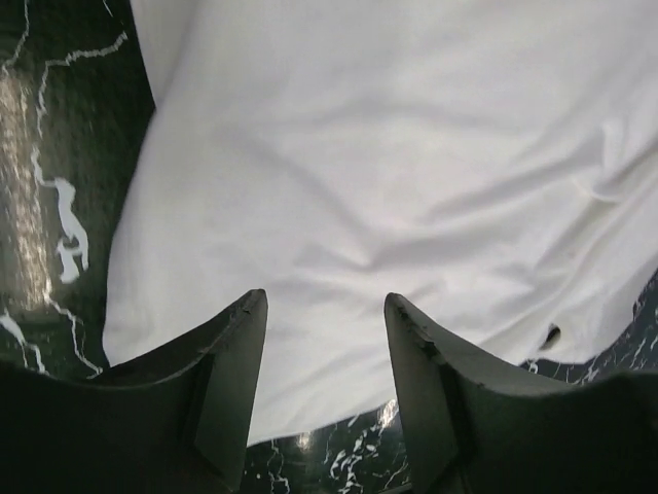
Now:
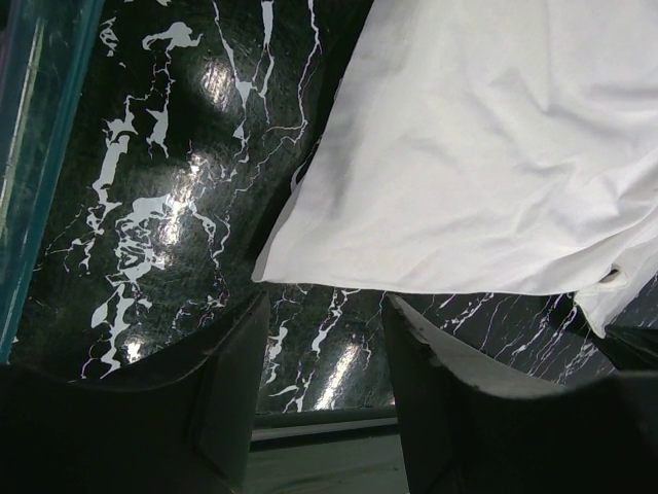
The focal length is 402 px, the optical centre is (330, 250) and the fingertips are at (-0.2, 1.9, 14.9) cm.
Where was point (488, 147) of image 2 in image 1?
[322, 311]
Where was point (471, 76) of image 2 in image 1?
[264, 270]
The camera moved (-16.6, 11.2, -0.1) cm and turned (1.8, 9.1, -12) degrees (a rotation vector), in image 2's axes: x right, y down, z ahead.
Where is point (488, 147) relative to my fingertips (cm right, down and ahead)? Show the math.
Match in image 1: (322, 311)
Lens distortion: small
Without the rotation = (322, 311) rotated by (-1.8, -9.1, 12) degrees = (243, 315)
Parallax in x = 243 - 488 = -245 px
Pixels from centre = 243 - 330 = -87 px
Depth = (focal length * move right - pixels from centre * move ahead) / parallax = (402 * (-16.6) - (-87) * (-0.1)) / (-245) = (-6673.2 - 8.7) / (-245) = -6681.9 / (-245) = 27.3 cm
Right of the camera = (x - centre x) * depth / focal length = (488 - 330) * 27.3 / 402 = 10.7 cm
Down from the camera = (y - centre y) * depth / focal length = (147 - 250) * 27.3 / 402 = -7.0 cm
Offset = (right, down, depth) - fingertips = (10.7, -7.0, 27.3) - (-0.2, 1.9, 14.9) = (10.9, -8.9, 12.4) cm
Between the fingers? no
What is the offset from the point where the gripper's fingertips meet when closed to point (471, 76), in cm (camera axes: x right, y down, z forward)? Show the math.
Match in image 1: (264, 270)
Lens distortion: small
Without the rotation = (264, 270) rotated by (-1.8, -9.1, 12) degrees = (192, 262)
Parallax in x = 192 - 471 = -279 px
Pixels from centre = 192 - 330 = -138 px
Depth = (focal length * move right - pixels from centre * move ahead) / parallax = (402 * (-16.6) - (-138) * (-0.1)) / (-279) = (-6673.2 - 13.8) / (-279) = -6687 / (-279) = 24.0 cm
Right of the camera: about 8.5 cm
Down from the camera: about -10.5 cm
Offset = (right, down, depth) - fingertips = (8.5, -10.5, 24.0) - (-0.2, 1.9, 14.9) = (8.7, -12.4, 9.1) cm
Between the fingers? no
